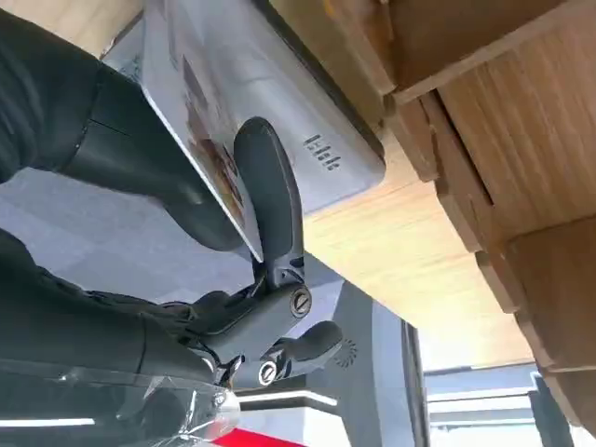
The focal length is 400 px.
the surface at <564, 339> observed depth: 130mm
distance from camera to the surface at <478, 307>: 381mm
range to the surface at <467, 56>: 84mm
